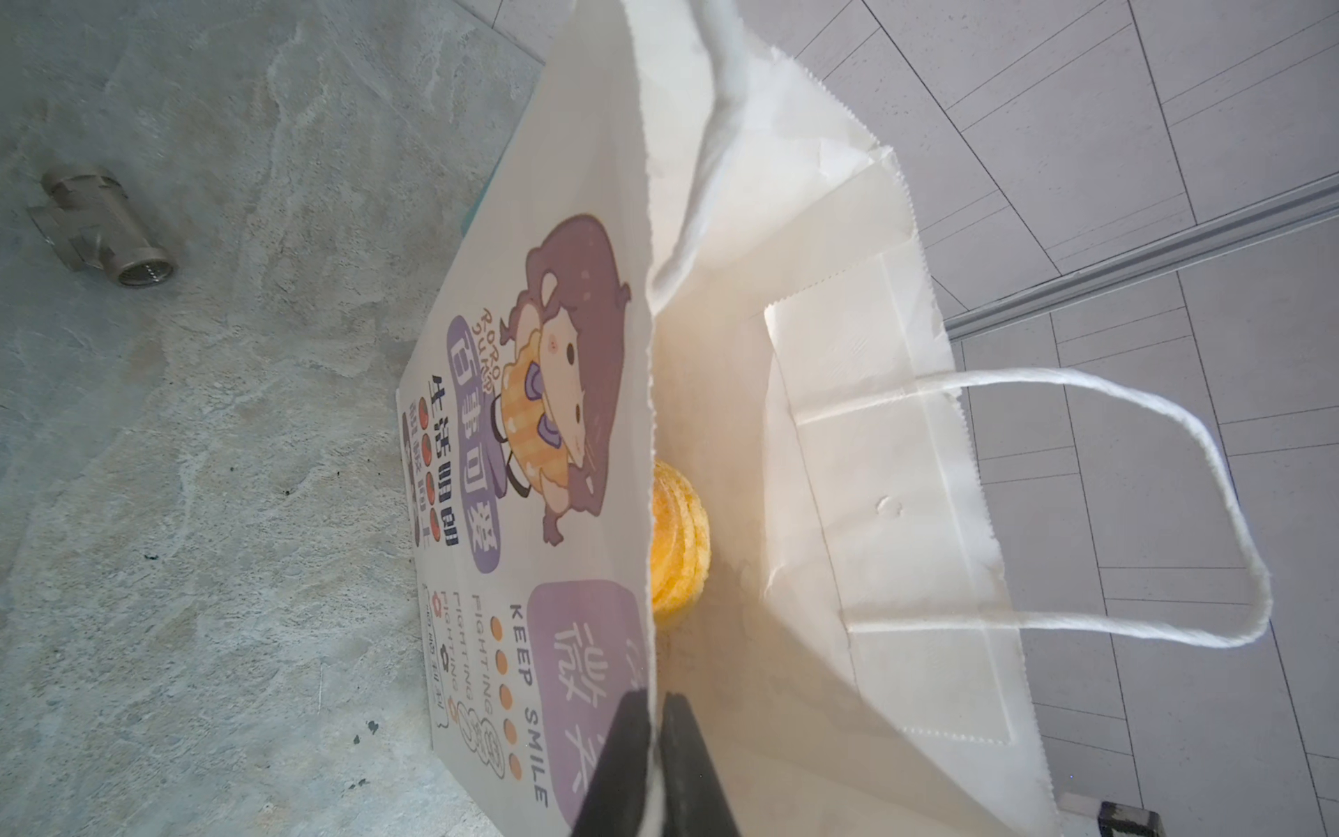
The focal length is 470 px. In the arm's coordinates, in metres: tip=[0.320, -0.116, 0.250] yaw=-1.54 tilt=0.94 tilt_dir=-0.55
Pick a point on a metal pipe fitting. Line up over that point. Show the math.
Metal pipe fitting: pixel (100, 231)
Where the gripper would land: (583, 686)
Error right in the picture ~ -0.154 m
Error up in the picture ~ 0.172 m
Picture right, in the arm's axes = (cos(yaw), sin(yaw)) = (cos(-1.54), sin(-1.54)) = (0.031, -1.000)
Picture up, in the arm's axes = (-sin(yaw), cos(yaw)) = (1.000, 0.031)
Move = error right * picture right + error up * picture up = -0.154 * (0.031, -1.000) + 0.172 * (1.000, 0.031) = (0.167, 0.159) m
Goal = tip + move = (0.320, -0.116) + (0.167, 0.159) = (0.487, 0.043) m
Distance to move = sqrt(0.167**2 + 0.159**2) = 0.231 m
Lined up before the move (within 0.02 m)? 0.231 >= 0.02, so no
